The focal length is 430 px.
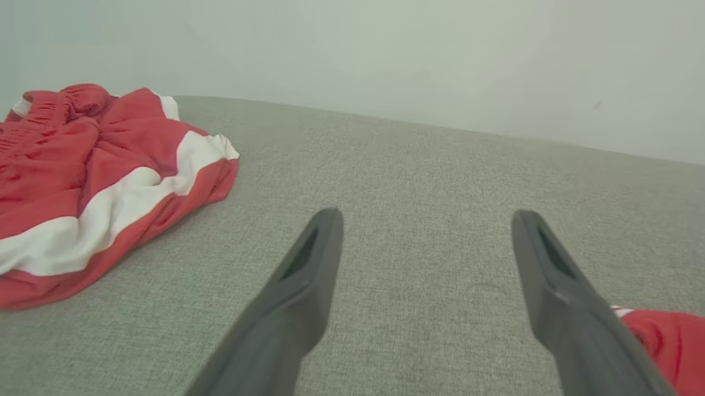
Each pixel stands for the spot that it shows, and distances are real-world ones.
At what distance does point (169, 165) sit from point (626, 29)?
563 millimetres

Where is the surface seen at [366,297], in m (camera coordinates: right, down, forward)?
(0.008, 0.053, 0.225)

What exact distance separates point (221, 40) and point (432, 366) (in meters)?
0.566

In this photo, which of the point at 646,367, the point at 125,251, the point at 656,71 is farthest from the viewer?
the point at 656,71

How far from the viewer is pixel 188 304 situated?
0.739 ft

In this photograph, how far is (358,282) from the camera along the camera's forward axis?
0.234m

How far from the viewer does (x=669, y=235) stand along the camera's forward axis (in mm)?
275

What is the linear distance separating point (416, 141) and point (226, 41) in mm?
367

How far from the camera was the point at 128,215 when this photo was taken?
0.838 ft

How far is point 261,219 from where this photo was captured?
0.921 feet

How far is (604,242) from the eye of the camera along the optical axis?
26.4 cm

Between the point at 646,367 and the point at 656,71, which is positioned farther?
the point at 656,71

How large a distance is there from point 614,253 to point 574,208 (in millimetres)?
52

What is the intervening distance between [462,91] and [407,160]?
290 millimetres

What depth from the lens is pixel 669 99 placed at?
1.782 ft

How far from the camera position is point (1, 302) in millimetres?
220

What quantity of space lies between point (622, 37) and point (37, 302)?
2.128ft

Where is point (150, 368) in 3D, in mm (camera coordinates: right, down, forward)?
(-90, 77, 198)

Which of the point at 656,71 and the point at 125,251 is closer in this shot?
the point at 125,251

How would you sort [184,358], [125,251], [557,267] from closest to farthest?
[557,267] < [184,358] < [125,251]

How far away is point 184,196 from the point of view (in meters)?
0.280

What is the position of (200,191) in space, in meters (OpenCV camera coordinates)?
(-0.096, -0.004, 0.286)
